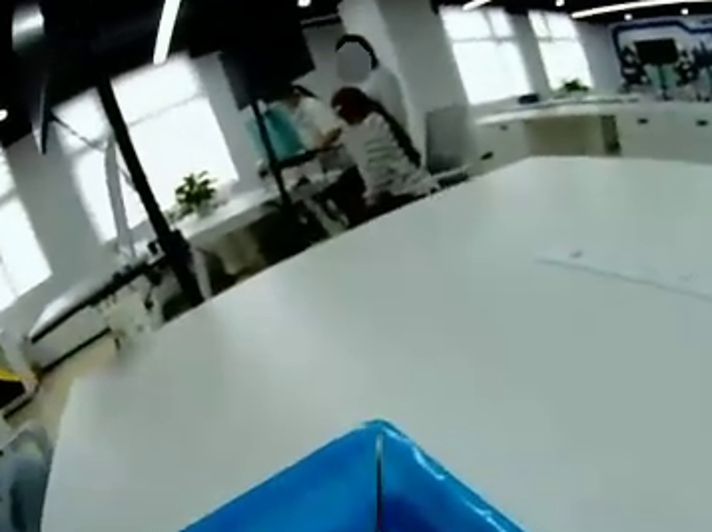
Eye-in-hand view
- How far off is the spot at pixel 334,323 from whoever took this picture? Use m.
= 0.44
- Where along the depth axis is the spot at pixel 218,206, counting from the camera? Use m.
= 2.97
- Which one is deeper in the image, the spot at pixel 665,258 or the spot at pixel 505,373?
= spot at pixel 665,258
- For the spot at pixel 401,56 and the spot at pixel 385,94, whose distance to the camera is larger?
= spot at pixel 401,56
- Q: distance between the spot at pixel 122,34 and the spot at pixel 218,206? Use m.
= 2.08
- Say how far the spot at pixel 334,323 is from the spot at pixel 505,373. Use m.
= 0.21
